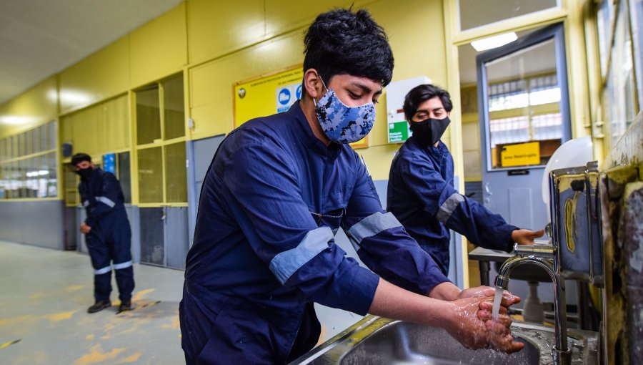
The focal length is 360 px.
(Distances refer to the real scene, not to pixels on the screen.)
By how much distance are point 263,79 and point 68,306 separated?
3.01 meters

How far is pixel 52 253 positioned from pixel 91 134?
239 centimetres

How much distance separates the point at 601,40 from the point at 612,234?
8.58 feet

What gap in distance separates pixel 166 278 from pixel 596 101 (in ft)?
15.3

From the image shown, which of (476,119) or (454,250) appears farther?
(476,119)

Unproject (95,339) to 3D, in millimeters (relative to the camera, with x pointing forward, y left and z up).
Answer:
(2760, 1719, -1192)

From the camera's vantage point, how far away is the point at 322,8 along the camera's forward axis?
3518mm

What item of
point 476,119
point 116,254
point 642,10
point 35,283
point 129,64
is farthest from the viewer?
point 476,119

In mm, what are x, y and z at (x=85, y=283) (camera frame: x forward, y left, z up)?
(4469, 2907, -1236)

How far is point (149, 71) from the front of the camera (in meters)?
5.30

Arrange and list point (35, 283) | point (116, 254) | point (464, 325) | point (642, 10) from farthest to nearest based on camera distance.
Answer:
1. point (35, 283)
2. point (116, 254)
3. point (642, 10)
4. point (464, 325)

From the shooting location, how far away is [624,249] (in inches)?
15.5

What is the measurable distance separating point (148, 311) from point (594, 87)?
403 centimetres

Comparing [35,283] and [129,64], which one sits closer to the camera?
[35,283]

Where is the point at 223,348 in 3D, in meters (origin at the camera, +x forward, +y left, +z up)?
(0.81, 0.22, -0.37)

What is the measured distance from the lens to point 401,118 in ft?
9.98

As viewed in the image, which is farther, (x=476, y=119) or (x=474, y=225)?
(x=476, y=119)

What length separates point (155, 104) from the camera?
17.7ft

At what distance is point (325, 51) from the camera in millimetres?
919

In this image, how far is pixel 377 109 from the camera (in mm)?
3219

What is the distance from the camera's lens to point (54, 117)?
7.30 meters

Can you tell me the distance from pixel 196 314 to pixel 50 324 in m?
3.15

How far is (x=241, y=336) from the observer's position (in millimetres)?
815
